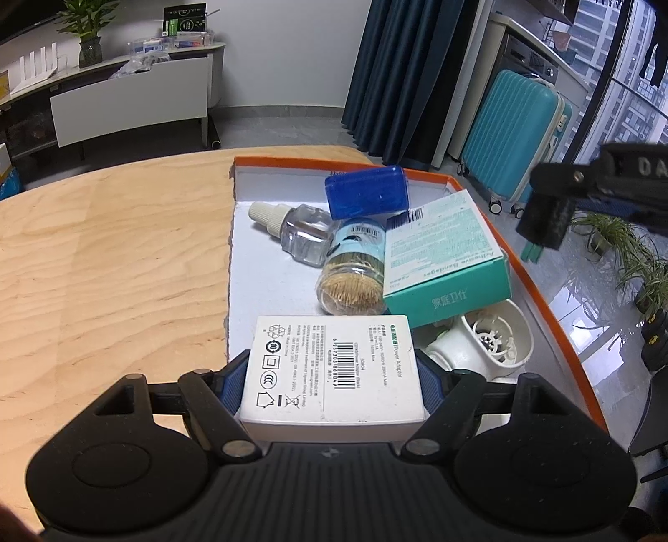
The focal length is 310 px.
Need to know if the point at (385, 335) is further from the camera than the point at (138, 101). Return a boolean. false
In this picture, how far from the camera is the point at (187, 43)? approx. 839 mm
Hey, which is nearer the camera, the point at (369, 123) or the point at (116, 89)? the point at (116, 89)
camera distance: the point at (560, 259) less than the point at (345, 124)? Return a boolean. true
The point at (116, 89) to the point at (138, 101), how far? approx. 103 mm
